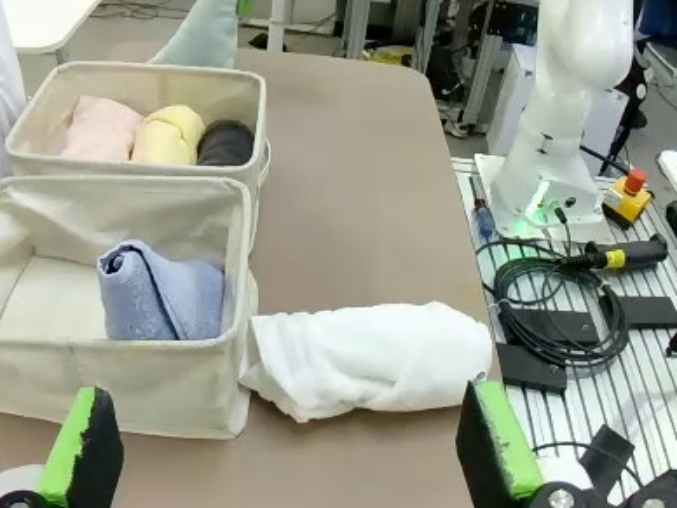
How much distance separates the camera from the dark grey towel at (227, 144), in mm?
744 mm

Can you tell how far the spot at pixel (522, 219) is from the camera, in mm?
1081 mm

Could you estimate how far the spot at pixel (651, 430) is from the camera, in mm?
809 mm

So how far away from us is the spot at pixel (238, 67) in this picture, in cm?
107 cm

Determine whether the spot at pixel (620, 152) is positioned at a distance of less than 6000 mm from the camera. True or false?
True

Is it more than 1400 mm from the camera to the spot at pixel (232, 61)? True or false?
False

